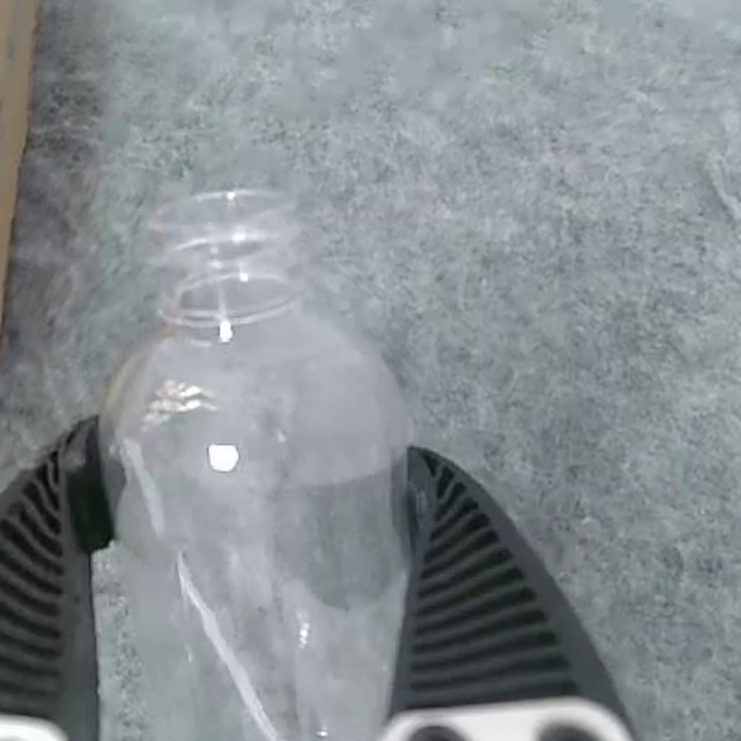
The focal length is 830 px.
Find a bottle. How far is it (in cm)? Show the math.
Pixel: (254, 422)
Edges: (108, 479), (405, 479)
Apparent span = 405 - 108 = 297 px
True span: about 4.5 cm
Depth = focal length * true span / apparent span = 830 * 4.5 / 297 = 12.6 cm
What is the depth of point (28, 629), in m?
0.093
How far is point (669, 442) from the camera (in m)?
0.245
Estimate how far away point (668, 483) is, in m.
0.240
